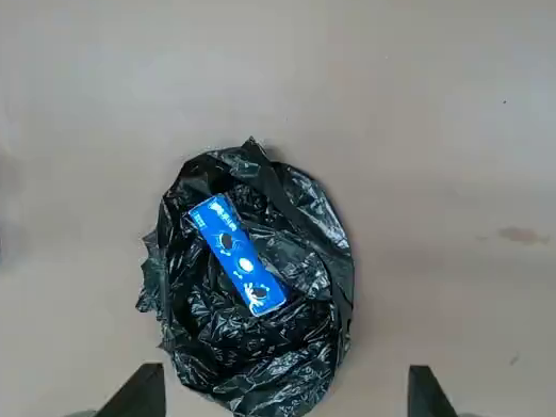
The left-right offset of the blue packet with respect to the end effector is 10 cm to the left.
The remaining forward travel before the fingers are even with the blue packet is 41 cm.
